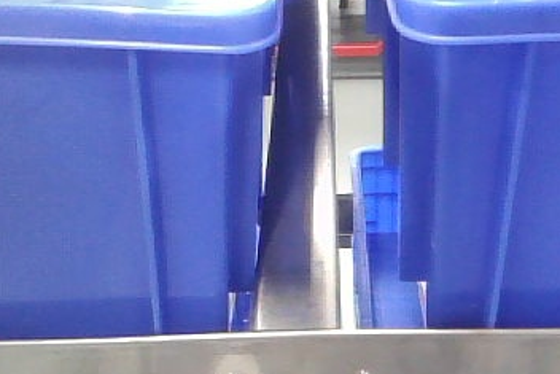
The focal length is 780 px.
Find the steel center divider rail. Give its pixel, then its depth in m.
(298, 287), 0.358 m
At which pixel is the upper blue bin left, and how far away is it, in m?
(56, 23), 0.250 m
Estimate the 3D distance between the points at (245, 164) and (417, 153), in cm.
7.3
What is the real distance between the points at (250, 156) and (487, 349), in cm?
13.0
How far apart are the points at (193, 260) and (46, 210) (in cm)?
6.1
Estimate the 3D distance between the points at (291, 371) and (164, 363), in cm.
5.5
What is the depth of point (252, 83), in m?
0.314
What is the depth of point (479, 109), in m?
0.285
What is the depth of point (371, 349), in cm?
33.6
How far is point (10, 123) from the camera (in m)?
0.289
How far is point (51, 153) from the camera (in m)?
0.296
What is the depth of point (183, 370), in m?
0.339
